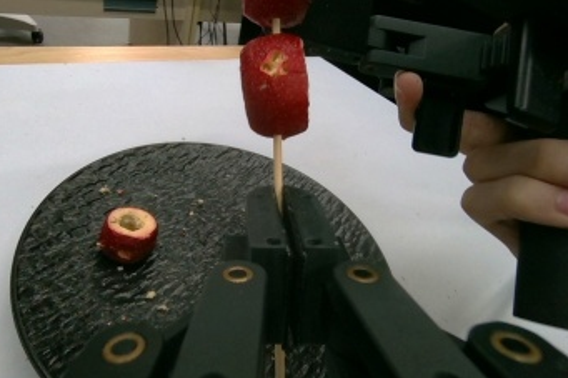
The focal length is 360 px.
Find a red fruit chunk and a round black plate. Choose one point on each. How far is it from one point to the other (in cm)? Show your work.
Red fruit chunk: at (274, 72), depth ~ 8.5 cm
Round black plate: at (185, 180), depth ~ 25.6 cm
Offset across the image ~ 5.0 cm
Depth offset = 25.6 - 8.5 = 17.1 cm
Straight-line distance = sqrt(offset across the image**2 + depth offset**2) = sqrt(5.0**2 + 17.1**2) = 17.8 cm
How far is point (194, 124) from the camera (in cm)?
34.5
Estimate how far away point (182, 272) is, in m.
0.202
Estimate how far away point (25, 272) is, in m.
0.166
